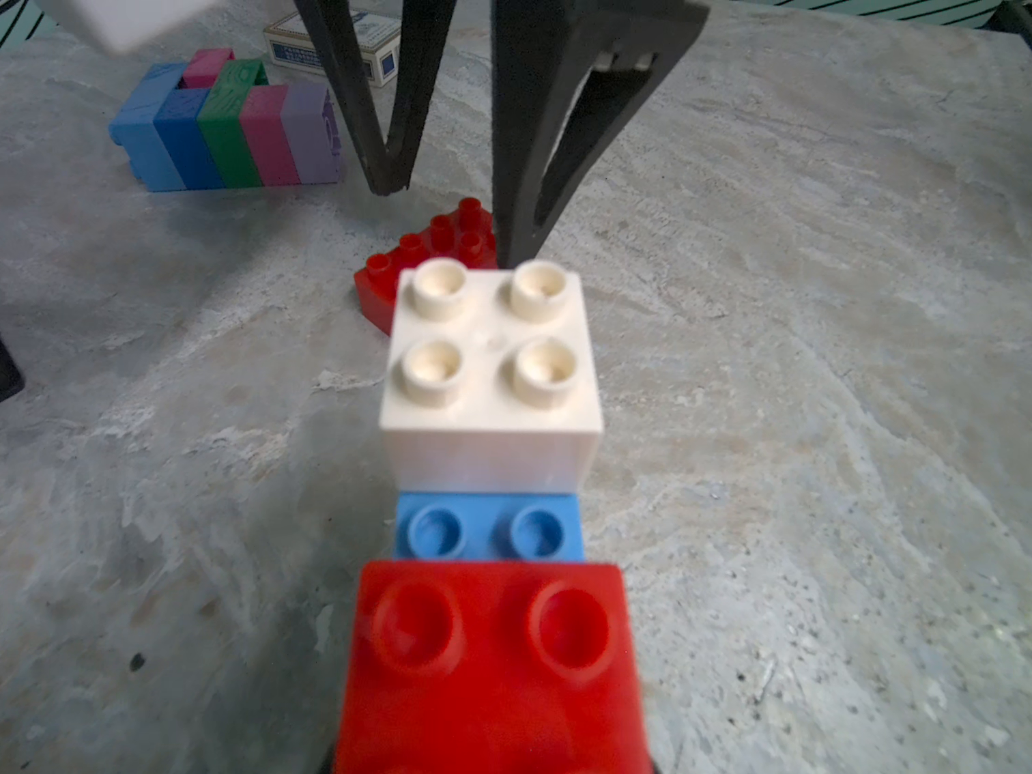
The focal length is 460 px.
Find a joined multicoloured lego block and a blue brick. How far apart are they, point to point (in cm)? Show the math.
Joined multicoloured lego block: pixel (209, 129), depth ≈ 21.7 cm
Blue brick: pixel (131, 129), depth ≈ 21.6 cm
Offset in the image plane ≈ 3.6 cm
Depth offset = 21.7 − 21.6 = 0.1 cm
Total distance = √(offset in the image plane² + depth offset²) = √(3.6² + 0.1²) = 3.6 cm
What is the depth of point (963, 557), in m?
0.134
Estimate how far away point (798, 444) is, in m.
0.154
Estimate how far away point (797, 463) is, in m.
0.150
